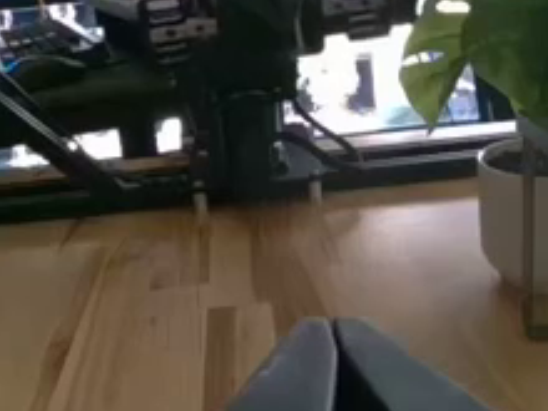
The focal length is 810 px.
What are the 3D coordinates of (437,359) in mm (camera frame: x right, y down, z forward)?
(95, 90, 472)

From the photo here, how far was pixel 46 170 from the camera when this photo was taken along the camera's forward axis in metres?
0.873

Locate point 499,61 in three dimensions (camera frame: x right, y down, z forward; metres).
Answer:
(0.120, -0.077, 0.431)

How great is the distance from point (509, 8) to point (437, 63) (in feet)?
0.186

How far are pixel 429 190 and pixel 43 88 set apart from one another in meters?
0.596

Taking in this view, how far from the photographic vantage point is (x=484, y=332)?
0.494 m

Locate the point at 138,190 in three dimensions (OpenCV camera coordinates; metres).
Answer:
(-0.131, -0.015, 0.777)

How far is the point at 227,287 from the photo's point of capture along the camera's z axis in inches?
23.51

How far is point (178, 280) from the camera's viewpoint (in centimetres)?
62.2

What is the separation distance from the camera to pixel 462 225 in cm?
67.2

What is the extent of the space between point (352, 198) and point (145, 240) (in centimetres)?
19.6

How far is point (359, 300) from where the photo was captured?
0.558 metres

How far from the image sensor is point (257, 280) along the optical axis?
60.7 centimetres

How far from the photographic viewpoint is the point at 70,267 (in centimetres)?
66.6

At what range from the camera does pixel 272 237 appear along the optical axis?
68.6 centimetres

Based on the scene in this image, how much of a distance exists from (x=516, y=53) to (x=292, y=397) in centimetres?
38.2

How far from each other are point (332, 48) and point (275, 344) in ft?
0.799

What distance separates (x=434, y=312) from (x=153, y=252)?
0.846 ft
